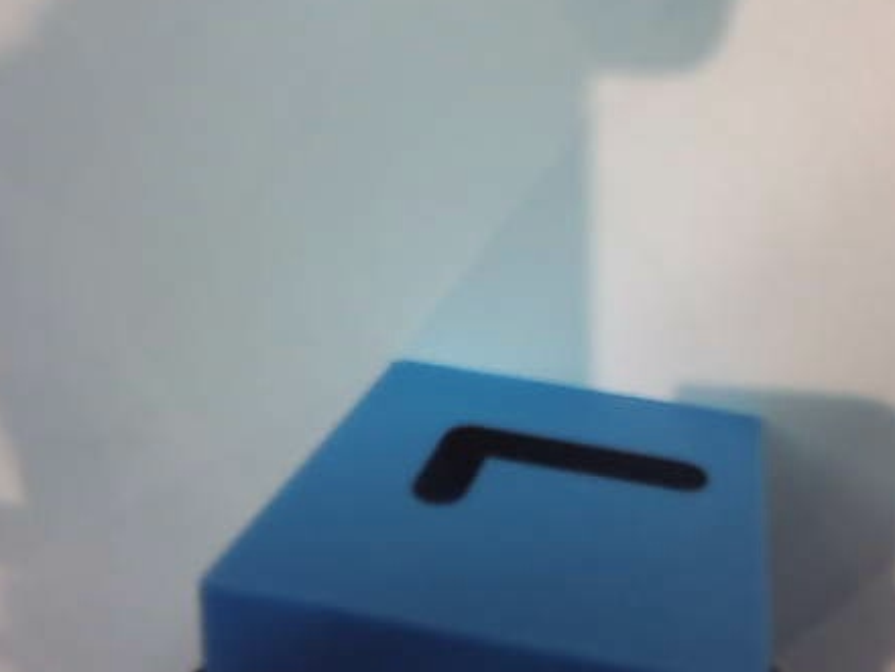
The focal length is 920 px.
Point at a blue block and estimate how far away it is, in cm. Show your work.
Location: (476, 591)
Edge pixels: (208, 574), (765, 574)
Apparent size = 765 − 208 = 557 px
True size ≈ 4.8 cm
Distance = focal length × true size ÷ apparent size = 920 × 4.8 ÷ 557 = 7.9 cm
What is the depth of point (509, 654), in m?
0.072
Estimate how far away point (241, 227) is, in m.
0.122
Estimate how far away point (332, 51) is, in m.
0.112
